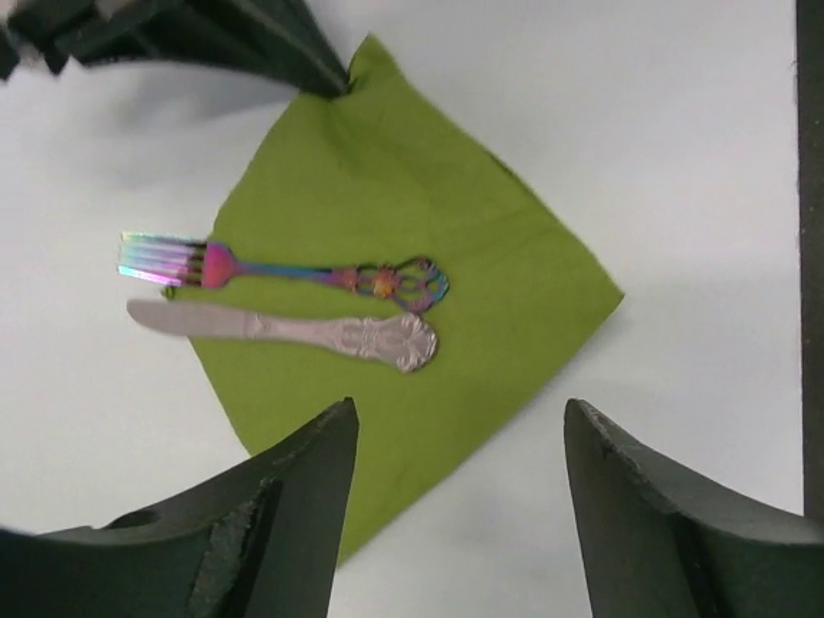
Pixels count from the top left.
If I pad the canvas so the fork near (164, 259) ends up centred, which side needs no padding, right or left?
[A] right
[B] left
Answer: A
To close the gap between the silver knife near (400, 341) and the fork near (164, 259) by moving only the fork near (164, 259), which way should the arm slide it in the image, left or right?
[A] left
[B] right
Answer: B
